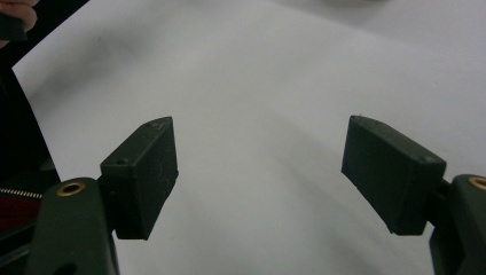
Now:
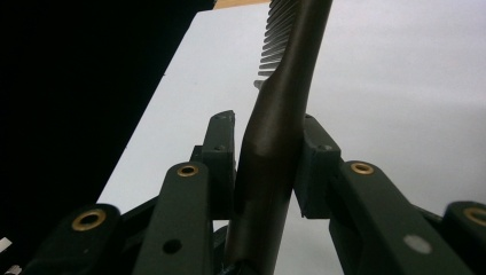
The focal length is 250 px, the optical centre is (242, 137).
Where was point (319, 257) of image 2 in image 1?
[206, 17]
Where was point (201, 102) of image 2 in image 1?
out of view
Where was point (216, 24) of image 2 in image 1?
out of view
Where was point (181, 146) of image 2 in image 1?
out of view
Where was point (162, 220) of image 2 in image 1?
on the gripper
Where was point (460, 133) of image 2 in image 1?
out of view
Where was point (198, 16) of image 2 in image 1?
out of view
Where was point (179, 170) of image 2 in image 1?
on the gripper
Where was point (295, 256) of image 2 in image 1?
[193, 18]
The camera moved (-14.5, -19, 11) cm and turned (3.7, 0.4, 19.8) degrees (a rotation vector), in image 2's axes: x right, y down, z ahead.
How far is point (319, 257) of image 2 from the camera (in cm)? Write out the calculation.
In image 1: (206, 17)
Lens distortion: small
With the camera's turn undone = (206, 17) rotated by (-3.7, -0.4, -19.8) degrees = (170, 55)
Parallax in y = 55 - 257 = -202 px
Pixels from centre = 55 - 137 = -82 px
Depth = (focal length * move down - pixels from centre * move ahead) / parallax = (250 * (-19) - (-82) * 11) / (-202) = (-4750 - (-902)) / (-202) = -3848 / (-202) = 19.0 cm
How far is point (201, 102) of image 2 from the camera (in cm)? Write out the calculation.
In image 1: out of view, so can't triangulate
Depth by eye: about 32.0 cm
